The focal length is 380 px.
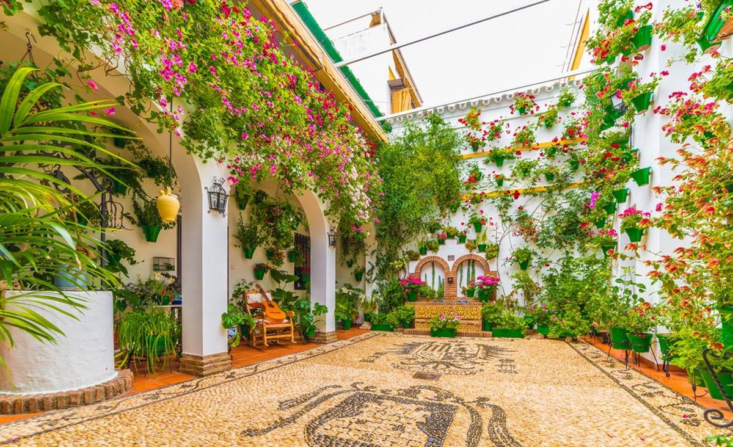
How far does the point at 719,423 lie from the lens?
9.21 feet

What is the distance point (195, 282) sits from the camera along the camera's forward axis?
419 cm

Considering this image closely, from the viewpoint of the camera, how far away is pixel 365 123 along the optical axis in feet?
26.0

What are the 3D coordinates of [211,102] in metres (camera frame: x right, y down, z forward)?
(-1.64, -1.28, 3.98)

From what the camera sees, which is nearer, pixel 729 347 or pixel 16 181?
pixel 16 181

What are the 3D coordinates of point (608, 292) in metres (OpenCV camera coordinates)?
(3.95, 1.13, 6.17)

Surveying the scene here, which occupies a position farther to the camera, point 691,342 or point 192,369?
point 192,369

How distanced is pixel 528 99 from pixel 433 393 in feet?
24.3

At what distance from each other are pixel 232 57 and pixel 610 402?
4.90 meters

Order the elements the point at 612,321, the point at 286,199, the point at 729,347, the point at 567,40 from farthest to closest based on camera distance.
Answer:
the point at 567,40
the point at 286,199
the point at 612,321
the point at 729,347

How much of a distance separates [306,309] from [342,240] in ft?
11.4

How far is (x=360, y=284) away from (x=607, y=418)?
715 centimetres

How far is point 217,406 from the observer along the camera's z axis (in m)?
3.14

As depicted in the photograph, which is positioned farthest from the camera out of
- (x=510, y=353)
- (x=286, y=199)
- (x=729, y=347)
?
(x=286, y=199)

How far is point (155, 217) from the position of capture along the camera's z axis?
5.26 metres

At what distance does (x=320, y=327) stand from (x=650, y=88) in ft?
19.3

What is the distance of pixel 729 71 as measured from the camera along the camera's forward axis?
2.56m

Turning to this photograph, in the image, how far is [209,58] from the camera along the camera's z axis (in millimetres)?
3846

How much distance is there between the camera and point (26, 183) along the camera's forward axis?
1306 millimetres

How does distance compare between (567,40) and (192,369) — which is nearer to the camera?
(192,369)

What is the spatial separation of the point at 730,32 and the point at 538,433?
121 inches

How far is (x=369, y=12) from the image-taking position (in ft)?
24.5

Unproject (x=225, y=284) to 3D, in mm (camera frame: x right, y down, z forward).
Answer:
(-1676, 721, 4484)
